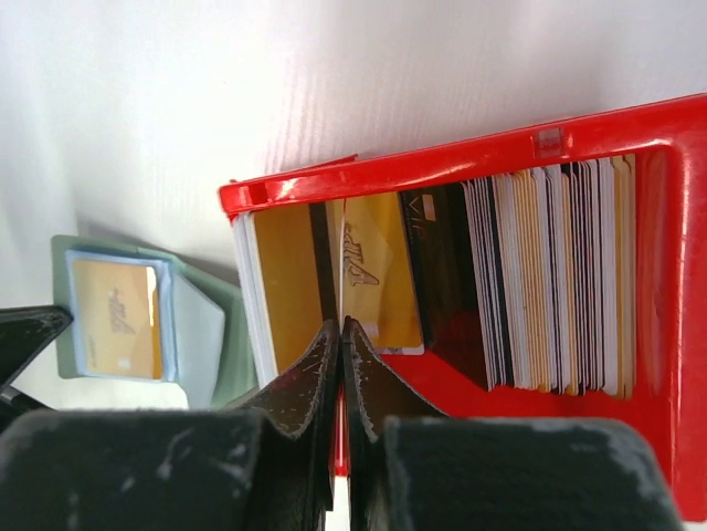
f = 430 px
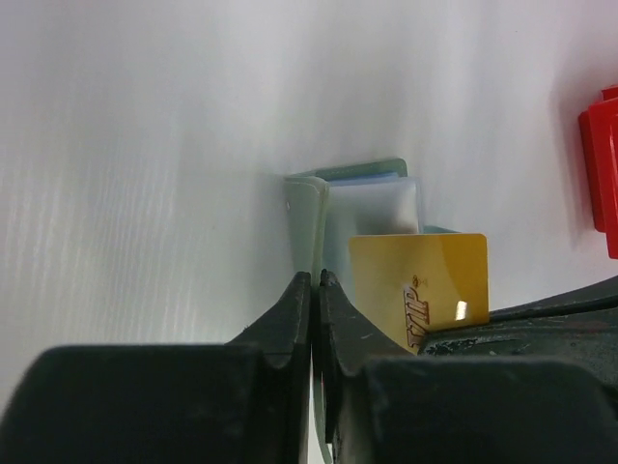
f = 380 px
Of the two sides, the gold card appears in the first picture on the left.
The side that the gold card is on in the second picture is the right.
